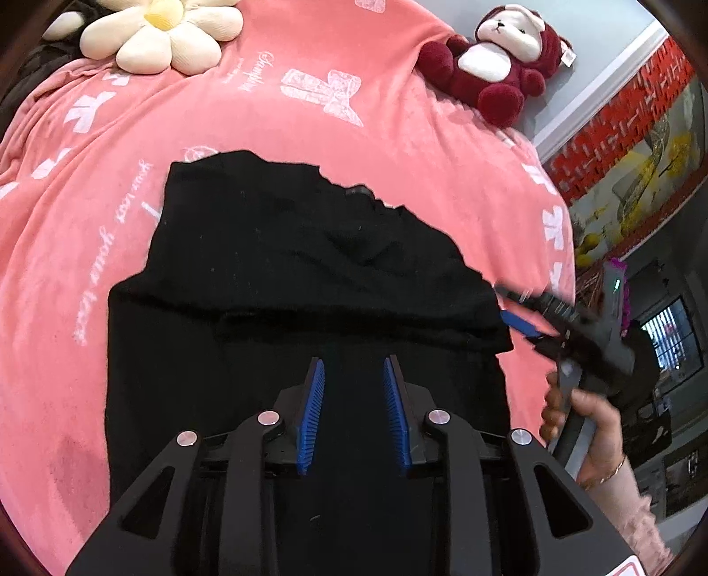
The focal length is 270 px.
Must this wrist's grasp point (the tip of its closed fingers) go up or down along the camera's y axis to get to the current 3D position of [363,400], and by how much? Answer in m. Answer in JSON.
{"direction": "down", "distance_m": 0.038}

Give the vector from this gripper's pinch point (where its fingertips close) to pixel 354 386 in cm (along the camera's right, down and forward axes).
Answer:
(0.0, 2.8, 5.6)

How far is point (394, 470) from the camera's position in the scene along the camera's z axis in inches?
6.58

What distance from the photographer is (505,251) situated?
521 millimetres

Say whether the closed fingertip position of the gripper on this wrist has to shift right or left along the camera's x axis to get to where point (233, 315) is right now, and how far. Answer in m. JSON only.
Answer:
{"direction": "left", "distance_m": 0.077}

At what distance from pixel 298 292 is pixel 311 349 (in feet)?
0.14

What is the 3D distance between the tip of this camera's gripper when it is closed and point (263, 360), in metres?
0.07

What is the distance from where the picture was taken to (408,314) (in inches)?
9.30

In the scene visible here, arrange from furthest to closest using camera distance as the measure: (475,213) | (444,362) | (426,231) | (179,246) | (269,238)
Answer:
(475,213), (426,231), (444,362), (269,238), (179,246)

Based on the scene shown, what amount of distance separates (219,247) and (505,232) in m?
0.57

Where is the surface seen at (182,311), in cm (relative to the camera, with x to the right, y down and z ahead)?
(-10.9, 0.9, 14.9)

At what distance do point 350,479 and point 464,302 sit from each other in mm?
215

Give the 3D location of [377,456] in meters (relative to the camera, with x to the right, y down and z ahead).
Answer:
(0.015, 0.110, 0.167)

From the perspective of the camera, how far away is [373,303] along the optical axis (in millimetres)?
225

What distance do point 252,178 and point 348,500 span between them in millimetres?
277

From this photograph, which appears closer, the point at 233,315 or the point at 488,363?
the point at 233,315

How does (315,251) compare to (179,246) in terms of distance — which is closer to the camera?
(179,246)

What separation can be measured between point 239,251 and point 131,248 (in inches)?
3.85

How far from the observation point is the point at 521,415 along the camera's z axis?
0.35 meters

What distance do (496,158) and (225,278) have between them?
717 mm

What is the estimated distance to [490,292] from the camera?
0.32 metres

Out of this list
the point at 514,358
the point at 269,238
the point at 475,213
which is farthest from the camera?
the point at 475,213

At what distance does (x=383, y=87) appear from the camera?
65.2 centimetres

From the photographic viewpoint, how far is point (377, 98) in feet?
2.10

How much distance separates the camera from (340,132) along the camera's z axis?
0.47 meters

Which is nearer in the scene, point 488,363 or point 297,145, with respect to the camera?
point 488,363

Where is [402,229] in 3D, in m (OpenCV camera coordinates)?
(0.057, -0.082, 0.321)
